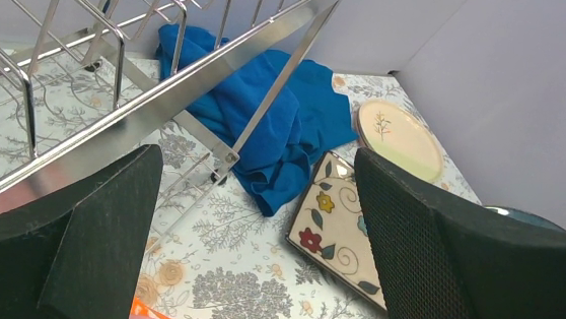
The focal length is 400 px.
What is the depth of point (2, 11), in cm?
55.4
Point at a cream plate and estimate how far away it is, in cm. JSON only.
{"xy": [397, 138], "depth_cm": 81.6}
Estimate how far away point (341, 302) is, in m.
0.535
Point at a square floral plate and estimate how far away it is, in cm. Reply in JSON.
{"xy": [333, 225], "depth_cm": 60.4}
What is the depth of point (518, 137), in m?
0.815
